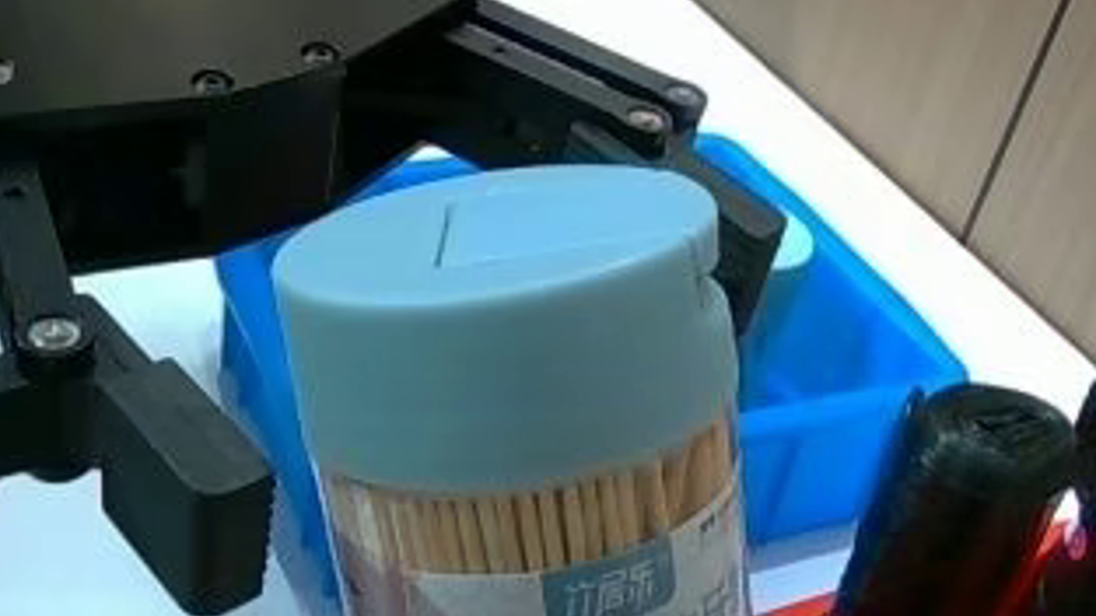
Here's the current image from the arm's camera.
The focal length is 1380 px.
object width the pale blue lid at (509, 330): 4.2 cm
the blue box at (835, 358) → the pale blue lid at (509, 330) length: 44.2 cm
closest between the blue box and the pale blue lid at (509, 330): the pale blue lid
